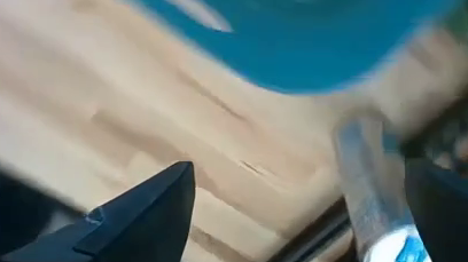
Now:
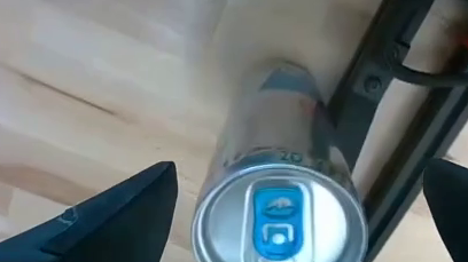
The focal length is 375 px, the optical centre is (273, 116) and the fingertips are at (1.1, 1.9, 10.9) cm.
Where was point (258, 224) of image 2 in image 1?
[405, 256]
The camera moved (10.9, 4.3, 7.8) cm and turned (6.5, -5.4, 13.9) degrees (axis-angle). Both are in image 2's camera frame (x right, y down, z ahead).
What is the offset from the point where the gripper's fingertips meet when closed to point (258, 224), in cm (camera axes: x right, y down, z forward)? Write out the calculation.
In image 1: (405, 256)
Lens distortion: small
Corrected for the turn = (405, 256) rotated by (-6.5, 5.4, -13.9) degrees = (492, 269)
Parallax in x = 492 - 258 = 234 px
Pixels from centre = 492 - 273 = 219 px
Depth = (focal length · move right - pixels from centre · move ahead) / parallax = (375 · 10.9 - 219 · 7.8) / 234 = (4087.5 - 1708.2) / 234 = 2379.3 / 234 = 10.2 cm
Right of the camera = (x - centre x) · depth / focal length = (258 - 273) · 10.2 / 375 = -0.4 cm
Down from the camera = (y - centre y) · depth / focal length = (224 - 116) · 10.2 / 375 = 2.9 cm
From the fingertips = (right, down, depth) - fingertips = (-0.4, 2.9, 10.2) - (1.1, 1.9, 10.9) = (-1.5, 1.0, -0.7) cm
Between the fingers? yes
